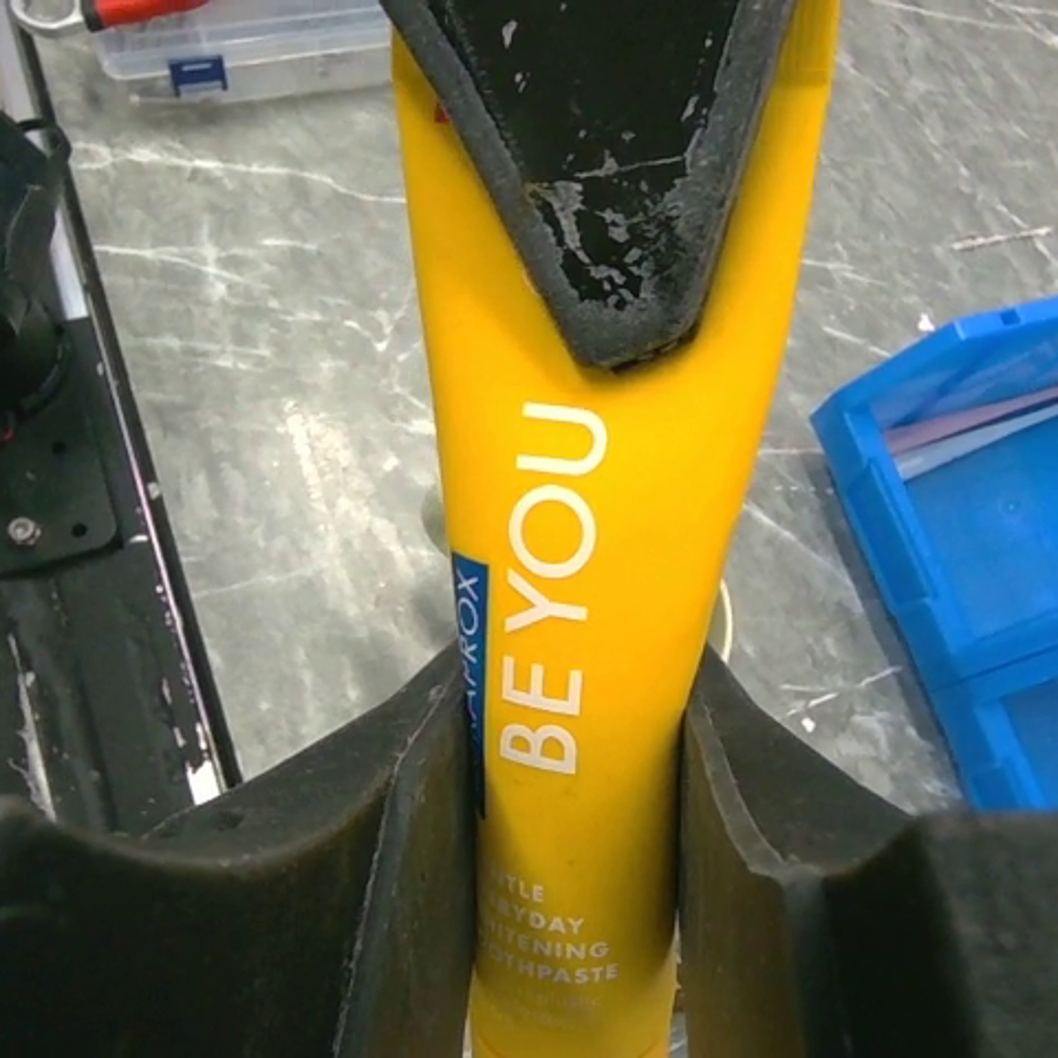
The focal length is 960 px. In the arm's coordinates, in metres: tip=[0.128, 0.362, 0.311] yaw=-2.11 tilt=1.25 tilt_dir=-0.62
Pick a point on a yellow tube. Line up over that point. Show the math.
Yellow tube: pixel (598, 461)
Where the gripper would land: (582, 644)
Gap right in the image ≈ -0.009 m
Gap up in the image ≈ 0.004 m
Image right, in the arm's axes = (cos(yaw), sin(yaw)) = (cos(-2.11), sin(-2.11)) = (-0.513, -0.858)
Image up, in the arm's axes = (-sin(yaw), cos(yaw)) = (0.858, -0.513)
Move = gap right × image right + gap up × image up = -0.009 × (-0.513, -0.858) + 0.004 × (0.858, -0.513) = (0.008, 0.006) m
Goal = tip + move = (0.128, 0.362) + (0.008, 0.006) = (0.136, 0.368) m
Distance to move = √(0.008² + 0.006²) = 0.010 m
Lined up before the move (within 0.02 m)? 0.010 < 0.02, so yes
